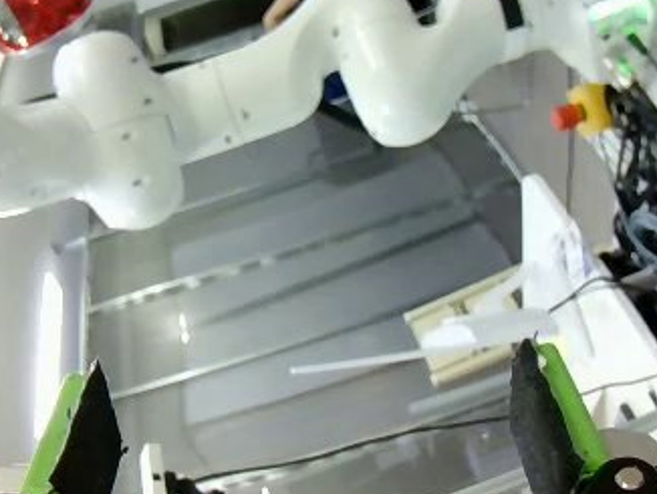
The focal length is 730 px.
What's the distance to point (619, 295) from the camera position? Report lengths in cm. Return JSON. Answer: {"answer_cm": 98.6}
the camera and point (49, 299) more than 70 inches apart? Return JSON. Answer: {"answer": true}
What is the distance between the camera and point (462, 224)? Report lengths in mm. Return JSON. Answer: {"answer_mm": 4119}
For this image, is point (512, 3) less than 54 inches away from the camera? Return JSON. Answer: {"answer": true}
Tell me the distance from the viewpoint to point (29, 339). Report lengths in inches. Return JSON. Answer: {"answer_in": 126.3}
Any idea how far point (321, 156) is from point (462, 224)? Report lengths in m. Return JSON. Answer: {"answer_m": 1.019}
